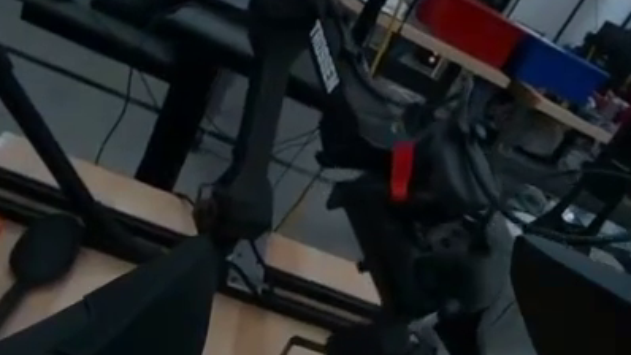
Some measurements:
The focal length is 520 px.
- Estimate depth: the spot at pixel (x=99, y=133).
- about 93.0 in
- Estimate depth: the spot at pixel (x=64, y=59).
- about 109.6 in
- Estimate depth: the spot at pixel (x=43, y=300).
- about 23.3 in
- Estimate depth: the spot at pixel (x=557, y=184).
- about 94.8 in
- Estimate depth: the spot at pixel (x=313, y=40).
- about 21.4 in
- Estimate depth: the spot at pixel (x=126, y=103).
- about 101.1 in
